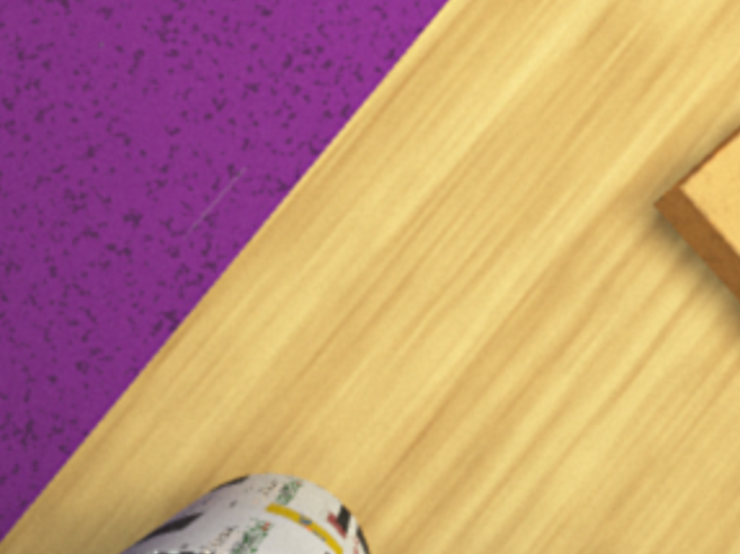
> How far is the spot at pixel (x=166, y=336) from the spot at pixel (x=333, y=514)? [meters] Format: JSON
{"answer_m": 0.082}
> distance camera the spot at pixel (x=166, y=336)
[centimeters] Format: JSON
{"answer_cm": 27.2}
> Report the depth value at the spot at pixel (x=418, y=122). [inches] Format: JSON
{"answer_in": 10.9}
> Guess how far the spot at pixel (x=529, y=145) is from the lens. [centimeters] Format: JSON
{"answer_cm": 27.6}
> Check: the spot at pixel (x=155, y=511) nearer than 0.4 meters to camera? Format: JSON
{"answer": true}
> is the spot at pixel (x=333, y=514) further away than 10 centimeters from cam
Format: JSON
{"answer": true}
